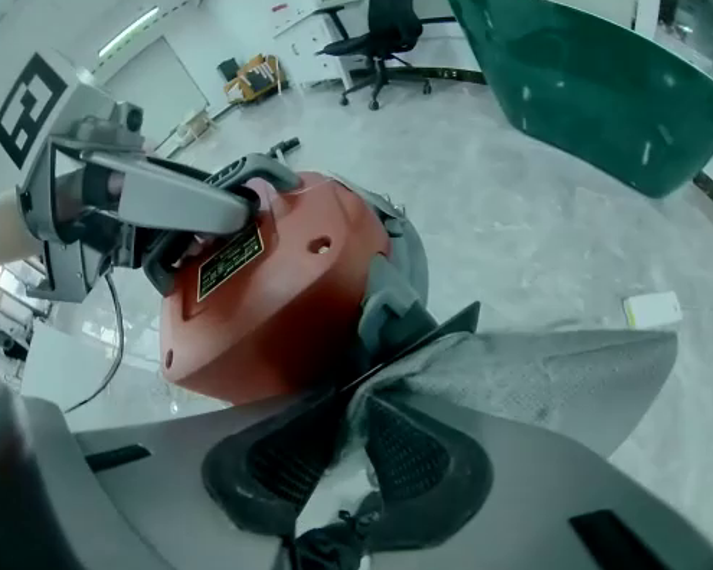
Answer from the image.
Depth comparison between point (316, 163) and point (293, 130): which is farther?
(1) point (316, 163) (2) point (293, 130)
2
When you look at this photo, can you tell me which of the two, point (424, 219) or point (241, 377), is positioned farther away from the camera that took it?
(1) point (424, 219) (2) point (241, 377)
1
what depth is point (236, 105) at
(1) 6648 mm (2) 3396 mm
2
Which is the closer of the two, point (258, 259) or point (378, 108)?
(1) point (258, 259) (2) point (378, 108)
1
